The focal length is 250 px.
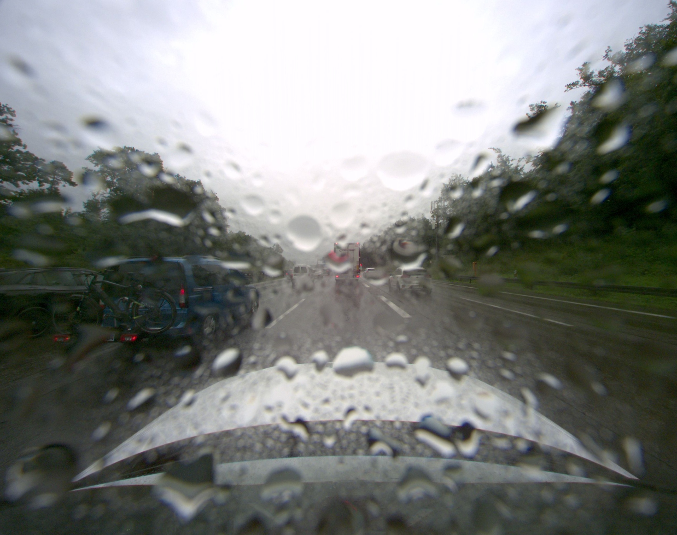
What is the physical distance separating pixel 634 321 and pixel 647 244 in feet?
42.0

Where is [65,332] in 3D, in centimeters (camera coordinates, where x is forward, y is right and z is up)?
(388, -426, -100)

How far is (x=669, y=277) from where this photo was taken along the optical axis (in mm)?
11004

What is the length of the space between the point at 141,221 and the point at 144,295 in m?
65.9

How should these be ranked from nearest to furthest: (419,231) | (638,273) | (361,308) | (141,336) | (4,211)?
(141,336)
(638,273)
(361,308)
(4,211)
(419,231)

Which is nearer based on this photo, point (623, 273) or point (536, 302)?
point (536, 302)

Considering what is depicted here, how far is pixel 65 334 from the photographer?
3584 millimetres

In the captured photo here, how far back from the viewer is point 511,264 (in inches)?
895

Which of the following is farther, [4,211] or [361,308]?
[4,211]

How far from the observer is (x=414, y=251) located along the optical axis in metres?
67.5

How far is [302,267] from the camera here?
76.5ft

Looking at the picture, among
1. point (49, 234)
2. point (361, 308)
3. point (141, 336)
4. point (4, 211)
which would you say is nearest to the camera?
point (141, 336)

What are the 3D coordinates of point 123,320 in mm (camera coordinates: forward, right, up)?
(3881, -3373, -821)

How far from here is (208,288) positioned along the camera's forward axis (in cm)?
544

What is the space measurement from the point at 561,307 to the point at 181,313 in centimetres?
1174

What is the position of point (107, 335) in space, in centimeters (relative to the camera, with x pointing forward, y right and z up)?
(368, -343, -99)

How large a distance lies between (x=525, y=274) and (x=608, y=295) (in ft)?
29.6

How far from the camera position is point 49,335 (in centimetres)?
376

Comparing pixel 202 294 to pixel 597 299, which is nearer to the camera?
pixel 202 294

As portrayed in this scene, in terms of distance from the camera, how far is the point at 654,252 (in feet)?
42.7

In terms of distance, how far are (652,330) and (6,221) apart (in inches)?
2775

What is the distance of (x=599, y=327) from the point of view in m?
6.14

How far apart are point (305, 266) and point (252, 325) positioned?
1569cm
